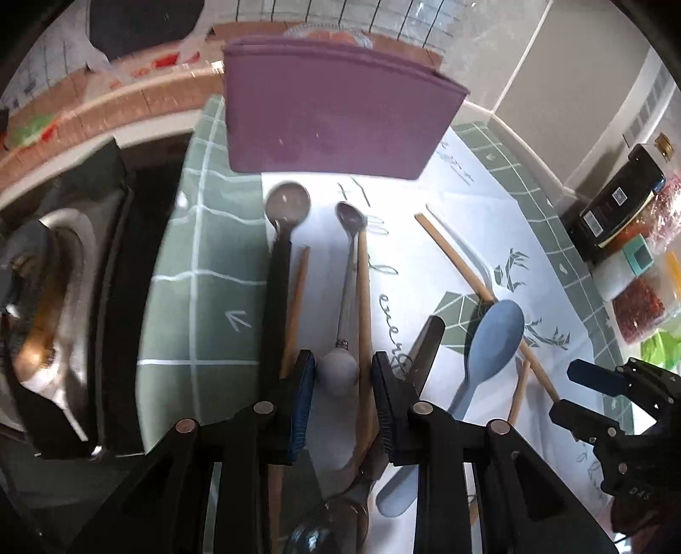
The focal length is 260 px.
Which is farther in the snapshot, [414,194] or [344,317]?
[414,194]

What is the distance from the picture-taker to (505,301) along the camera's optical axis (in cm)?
15.5

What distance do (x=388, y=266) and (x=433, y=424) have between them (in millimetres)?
120

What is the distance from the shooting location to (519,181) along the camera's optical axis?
0.950 ft

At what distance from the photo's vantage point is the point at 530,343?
17.0 cm

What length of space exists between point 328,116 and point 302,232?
8.8 centimetres

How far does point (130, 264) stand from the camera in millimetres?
128

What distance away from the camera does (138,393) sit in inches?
3.39

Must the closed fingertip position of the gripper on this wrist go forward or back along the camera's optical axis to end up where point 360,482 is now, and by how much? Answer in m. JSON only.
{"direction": "back", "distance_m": 0.033}

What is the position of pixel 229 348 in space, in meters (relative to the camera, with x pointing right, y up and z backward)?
(-0.055, -0.030, -0.117)

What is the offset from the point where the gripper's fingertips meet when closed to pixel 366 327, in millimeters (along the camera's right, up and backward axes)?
(14, 13, -14)

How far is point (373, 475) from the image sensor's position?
0.099 meters

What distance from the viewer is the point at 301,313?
0.144m

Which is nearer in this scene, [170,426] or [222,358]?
[170,426]

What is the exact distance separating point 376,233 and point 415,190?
0.252 ft

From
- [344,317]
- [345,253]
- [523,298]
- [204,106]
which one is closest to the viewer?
[344,317]

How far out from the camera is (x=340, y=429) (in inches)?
4.55

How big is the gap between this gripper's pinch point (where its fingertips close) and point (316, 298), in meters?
0.038

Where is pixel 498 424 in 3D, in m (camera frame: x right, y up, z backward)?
(0.049, -0.043, -0.063)

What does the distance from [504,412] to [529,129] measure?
1.371ft

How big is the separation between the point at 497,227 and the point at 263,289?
0.771ft

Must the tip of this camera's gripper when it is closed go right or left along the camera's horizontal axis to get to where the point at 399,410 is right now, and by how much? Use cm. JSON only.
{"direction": "right", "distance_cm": 1.9}

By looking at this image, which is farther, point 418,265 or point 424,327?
point 418,265

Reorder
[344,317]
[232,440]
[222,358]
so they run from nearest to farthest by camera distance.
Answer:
1. [232,440]
2. [222,358]
3. [344,317]

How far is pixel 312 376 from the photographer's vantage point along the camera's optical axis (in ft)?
0.373

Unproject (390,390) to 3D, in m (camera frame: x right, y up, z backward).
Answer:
(0.018, -0.038, -0.091)

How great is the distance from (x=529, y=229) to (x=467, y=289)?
0.166 m
